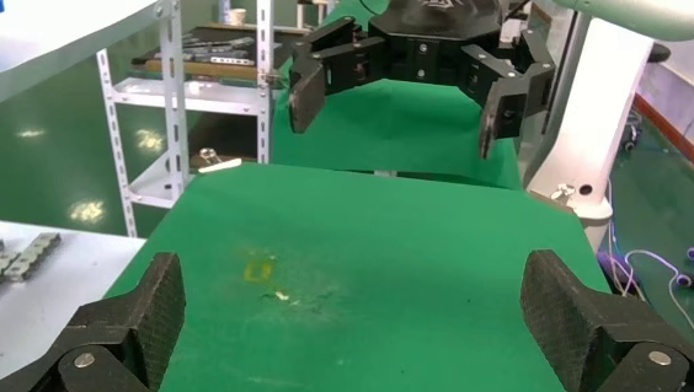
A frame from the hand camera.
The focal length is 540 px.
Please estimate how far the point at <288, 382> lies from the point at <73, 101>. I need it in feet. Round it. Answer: Approx. 11 ft
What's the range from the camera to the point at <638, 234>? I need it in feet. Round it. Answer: Approx. 9 ft
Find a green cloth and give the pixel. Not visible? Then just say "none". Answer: <369, 299>
